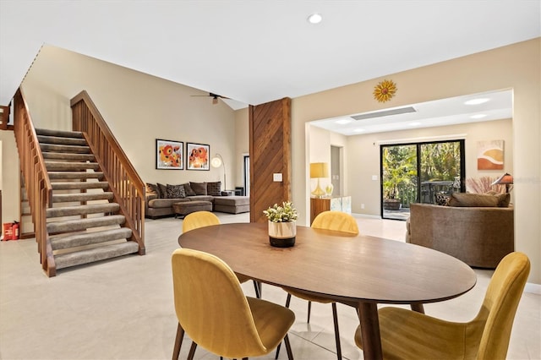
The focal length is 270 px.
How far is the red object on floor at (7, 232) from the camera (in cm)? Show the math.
Edge pixels: (7, 222), (7, 240)
Real size ≈ 30.6 cm
Apparent size = 240 - 222 = 18 px
Depth = focal length × real size / apparent size = 270 × 30.6 / 18 = 459.0 cm
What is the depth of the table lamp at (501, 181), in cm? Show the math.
Edge pixels: (491, 183), (508, 192)
Real size ≈ 26.9 cm
Apparent size = √((508 - 491)² + (192 - 183)²) = 19 px
Depth = focal length × real size / apparent size = 270 × 26.9 / 19 = 382.3 cm
